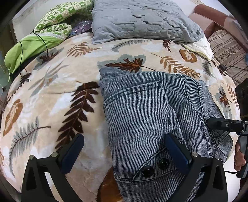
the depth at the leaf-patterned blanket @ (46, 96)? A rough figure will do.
16 cm

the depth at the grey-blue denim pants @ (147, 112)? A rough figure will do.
11 cm

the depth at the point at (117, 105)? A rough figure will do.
11 cm

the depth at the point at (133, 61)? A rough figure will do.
26 cm

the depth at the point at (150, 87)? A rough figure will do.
12 cm

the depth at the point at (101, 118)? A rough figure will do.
16 cm

